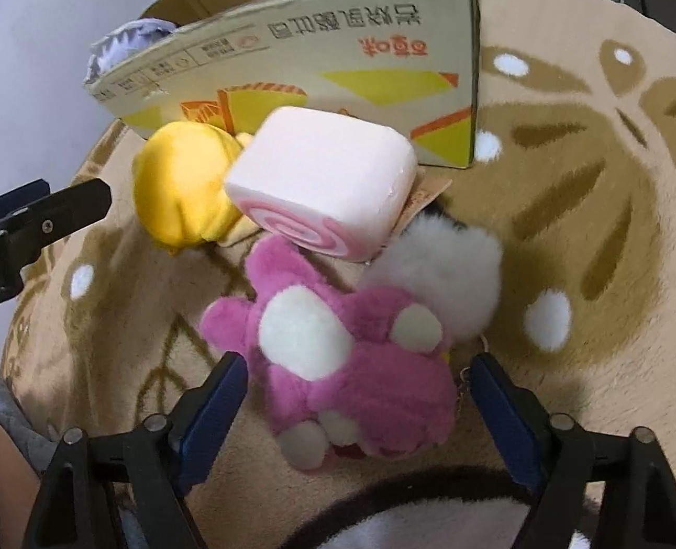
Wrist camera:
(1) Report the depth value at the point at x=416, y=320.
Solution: 0.11 m
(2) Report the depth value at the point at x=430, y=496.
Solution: 0.12 m
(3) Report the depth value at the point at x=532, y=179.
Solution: 0.14 m
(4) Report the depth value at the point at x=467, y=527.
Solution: 0.10 m
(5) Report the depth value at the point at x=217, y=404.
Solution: 0.09 m
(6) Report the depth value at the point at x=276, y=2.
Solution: 0.08 m
